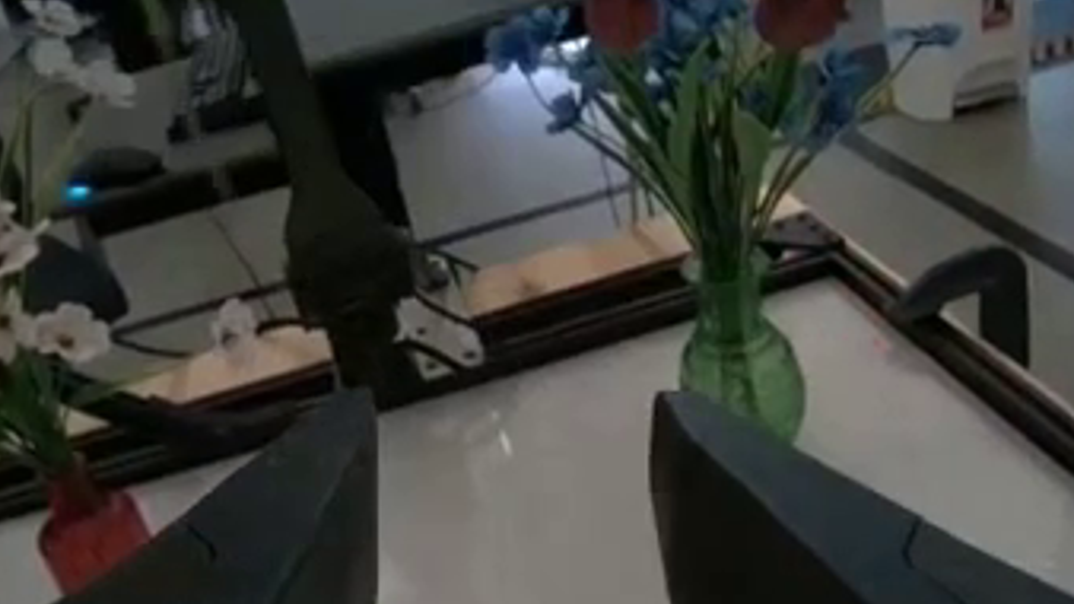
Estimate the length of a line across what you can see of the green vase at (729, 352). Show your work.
Actual span ≈ 6.3 cm
Edges: (685, 350), (793, 355)
Span in pixels = √((793 − 685)² + (355 − 350)²) = 108 px
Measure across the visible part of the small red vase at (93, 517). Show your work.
Actual span ≈ 5.8 cm
Edges: (43, 553), (126, 494)
Span in pixels = √((126 − 43)² + (553 − 494)²) = 102 px
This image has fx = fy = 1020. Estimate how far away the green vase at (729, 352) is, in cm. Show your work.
Distance from the camera = focal length × actual span / span in pixels = 1020 × 6.3 / 108 = 59.5 cm
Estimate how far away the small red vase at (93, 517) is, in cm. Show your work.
Distance from the camera = focal length × actual span / span in pixels = 1020 × 5.8 / 102 = 58.0 cm
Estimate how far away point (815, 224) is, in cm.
84.9
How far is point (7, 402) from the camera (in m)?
0.522
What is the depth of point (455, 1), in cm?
130.7
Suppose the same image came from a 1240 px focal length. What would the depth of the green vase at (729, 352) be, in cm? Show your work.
Distance from the camera = focal length × actual span / span in pixels = 1240 × 6.3 / 108 = 72.3 cm
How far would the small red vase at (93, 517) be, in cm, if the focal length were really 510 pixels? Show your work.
Distance from the camera = focal length × actual span / span in pixels = 510 × 5.8 / 102 = 29.0 cm
